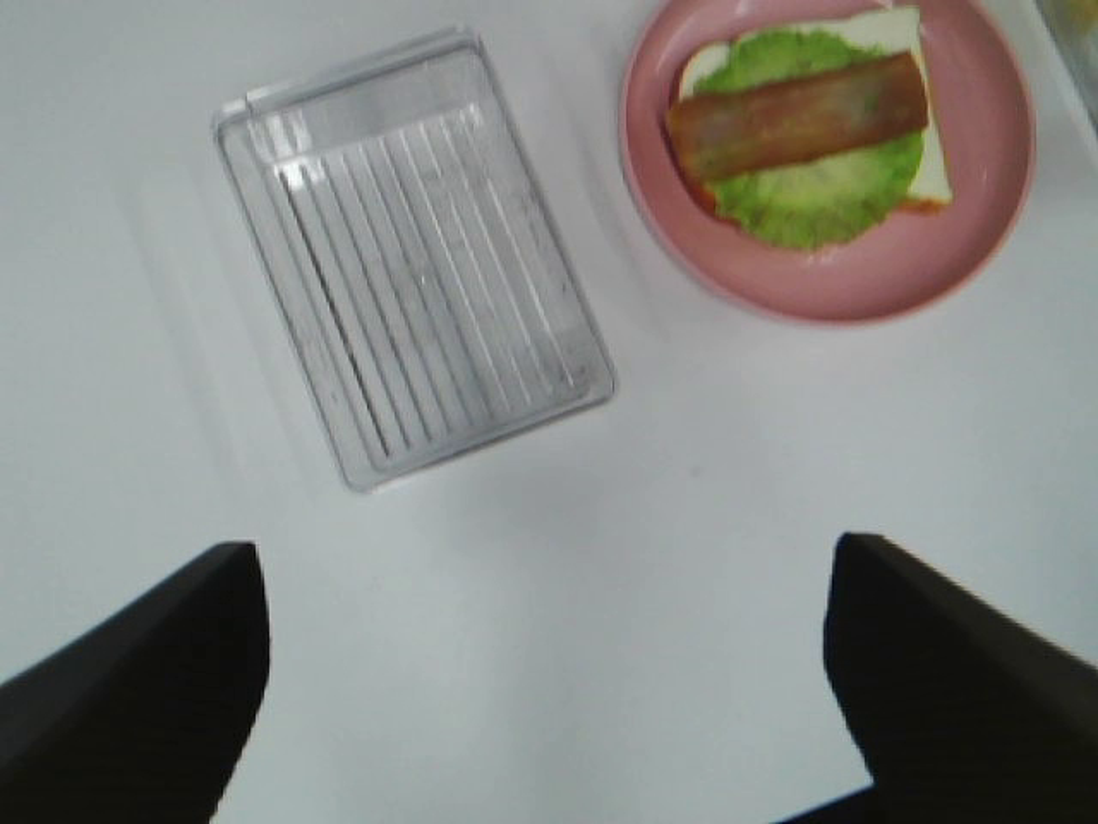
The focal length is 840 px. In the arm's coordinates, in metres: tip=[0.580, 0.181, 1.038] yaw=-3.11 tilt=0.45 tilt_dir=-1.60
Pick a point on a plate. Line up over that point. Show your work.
Plate: pixel (910, 258)
Going straight down, the gripper lands at: (513, 491)
Offset right in the image: about 0.202 m
Offset up in the image: about 0.122 m
Image right, in the arm's axes = (cos(yaw), sin(yaw)) = (cos(-3.11), sin(-3.11)) = (-1.000, -0.032)
Image up, in the arm's axes = (-sin(yaw), cos(yaw)) = (0.032, -1.000)
Move = offset right * image right + offset up * image up = 0.202 * (-1.000, -0.032) + 0.122 * (0.032, -1.000) = (-0.198, -0.128) m
Goal = tip + move = (0.580, 0.181) + (-0.198, -0.128) = (0.382, 0.053) m
Length of the move = sqrt((-0.198)^2 + (-0.128)^2) = 0.236 m
Lined up to begin with (within 0.02 m)? 0.236 >= 0.02, so no
